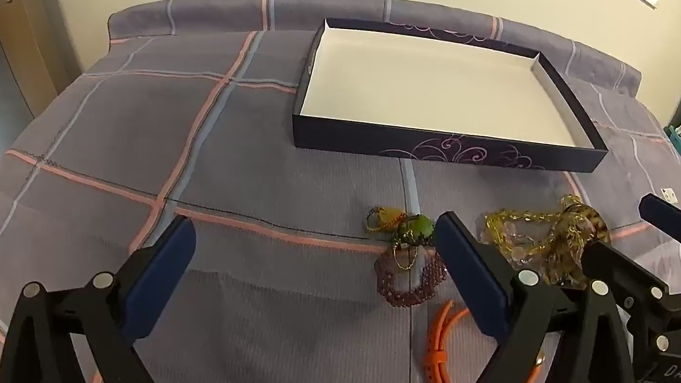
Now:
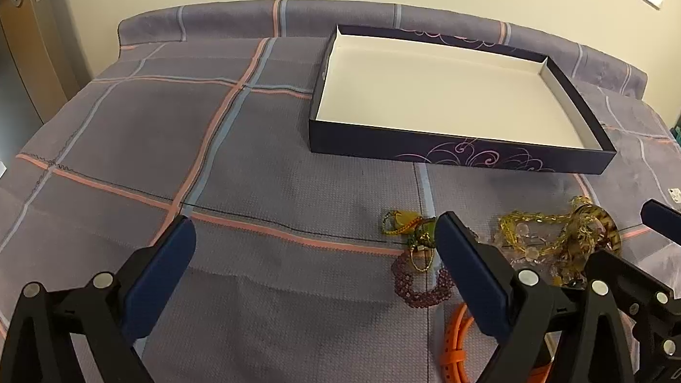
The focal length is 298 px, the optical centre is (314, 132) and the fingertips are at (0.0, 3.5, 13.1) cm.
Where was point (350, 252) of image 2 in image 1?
[333, 249]
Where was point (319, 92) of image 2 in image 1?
[304, 86]
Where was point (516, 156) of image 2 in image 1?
[505, 153]
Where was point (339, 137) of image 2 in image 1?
[324, 132]
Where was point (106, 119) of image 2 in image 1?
[94, 114]
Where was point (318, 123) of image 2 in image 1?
[303, 118]
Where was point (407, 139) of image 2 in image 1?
[393, 135]
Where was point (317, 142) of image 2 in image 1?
[301, 138]
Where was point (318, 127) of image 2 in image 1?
[302, 122]
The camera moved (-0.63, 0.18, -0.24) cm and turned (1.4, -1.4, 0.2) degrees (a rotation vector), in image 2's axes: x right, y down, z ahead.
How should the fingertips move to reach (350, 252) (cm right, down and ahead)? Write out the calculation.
In image 1: (333, 249)
Lens distortion: too large to triangulate
Depth ≈ 16.4 cm
Right of the camera ≈ 2.1 cm
Down from the camera ≈ 7.0 cm
From the fingertips = (right, down, depth) - fingertips = (2.1, 7.0, 16.4) - (0.0, 3.5, 13.1) = (2.1, 3.5, 3.3) cm
Is that point where the fingertips would close? no
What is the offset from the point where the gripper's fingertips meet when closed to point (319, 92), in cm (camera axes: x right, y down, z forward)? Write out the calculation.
In image 1: (304, 86)
Lens distortion: small
With the camera's turn undone = (304, 86) rotated by (-1.4, 1.4, -0.2) degrees = (311, 93)
Disparity in x = 311 - 319 = -8 px, too small to triangulate
Depth ≈ 24.5 cm
Right of the camera = (x - centre x) * depth / focal length = (319 - 314) * 24.5 / 298 = 0.4 cm
Down from the camera = (y - centre y) * depth / focal length = (92 - 132) * 24.5 / 298 = -3.3 cm
From the fingertips = (right, down, depth) - fingertips = (0.4, -3.3, 24.5) - (0.0, 3.5, 13.1) = (0.4, -6.8, 11.4) cm
Is that point where the fingertips would close? no
